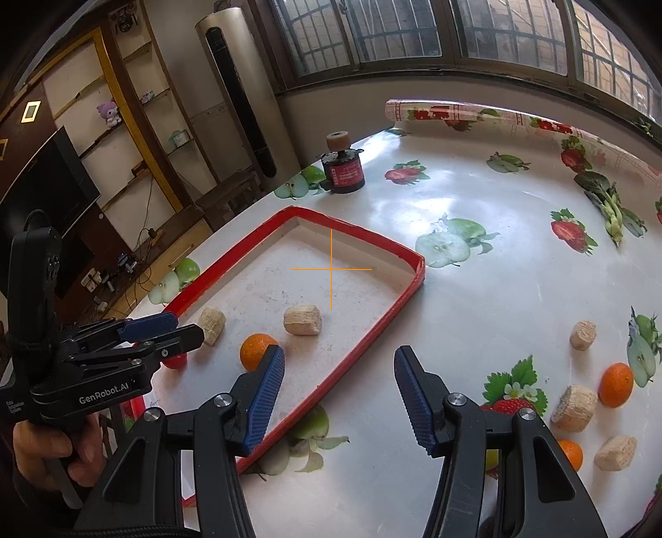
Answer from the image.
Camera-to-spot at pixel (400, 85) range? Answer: 104.0 cm
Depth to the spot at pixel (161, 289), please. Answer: 30.6 cm
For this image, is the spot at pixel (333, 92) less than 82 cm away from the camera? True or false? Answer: false
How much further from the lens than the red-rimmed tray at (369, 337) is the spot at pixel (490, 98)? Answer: 60.0 cm
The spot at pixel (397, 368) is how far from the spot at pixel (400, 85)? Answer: 149.2 cm
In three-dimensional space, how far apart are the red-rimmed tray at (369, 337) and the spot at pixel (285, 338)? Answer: 8.5 cm
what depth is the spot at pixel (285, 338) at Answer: 22.4 cm
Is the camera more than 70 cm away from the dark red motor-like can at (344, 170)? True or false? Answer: false
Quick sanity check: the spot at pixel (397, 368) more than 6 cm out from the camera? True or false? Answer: true
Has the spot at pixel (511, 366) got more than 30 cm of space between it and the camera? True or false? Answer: false
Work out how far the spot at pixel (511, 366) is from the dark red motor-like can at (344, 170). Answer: 32.1 cm
